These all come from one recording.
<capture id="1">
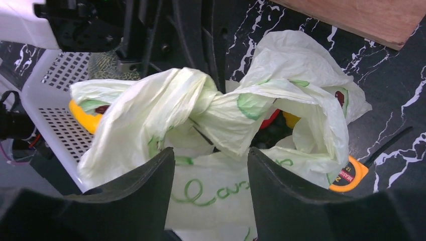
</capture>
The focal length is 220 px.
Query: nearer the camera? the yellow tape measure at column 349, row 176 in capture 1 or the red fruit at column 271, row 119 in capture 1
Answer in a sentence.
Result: The yellow tape measure is nearer the lens.
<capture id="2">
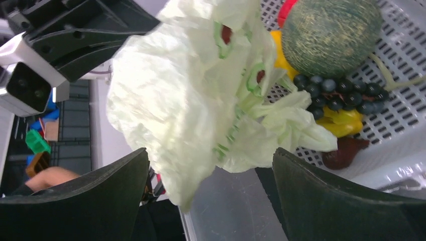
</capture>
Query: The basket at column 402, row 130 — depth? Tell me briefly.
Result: Somewhere near 275 mm.
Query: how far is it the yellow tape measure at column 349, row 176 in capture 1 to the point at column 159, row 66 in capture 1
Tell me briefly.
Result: Straight line: 291 mm.
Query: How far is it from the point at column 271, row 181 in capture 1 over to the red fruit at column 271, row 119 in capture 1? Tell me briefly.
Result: Best guess: 272 mm.
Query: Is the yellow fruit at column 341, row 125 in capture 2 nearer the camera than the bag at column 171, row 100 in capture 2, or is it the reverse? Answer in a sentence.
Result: That's the bag.
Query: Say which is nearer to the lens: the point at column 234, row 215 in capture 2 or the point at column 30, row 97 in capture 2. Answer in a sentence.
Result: The point at column 30, row 97 in capture 2 sits closer.
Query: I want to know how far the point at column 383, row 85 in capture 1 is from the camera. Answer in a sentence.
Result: I'd say 319 mm.
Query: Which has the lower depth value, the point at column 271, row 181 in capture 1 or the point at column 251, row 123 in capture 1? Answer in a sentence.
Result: The point at column 271, row 181 in capture 1 sits closer.
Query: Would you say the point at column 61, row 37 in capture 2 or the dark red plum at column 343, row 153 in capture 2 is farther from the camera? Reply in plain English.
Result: Looks like the dark red plum at column 343, row 153 in capture 2.
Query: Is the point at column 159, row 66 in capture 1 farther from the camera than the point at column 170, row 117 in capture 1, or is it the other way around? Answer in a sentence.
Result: The point at column 159, row 66 in capture 1 is farther.
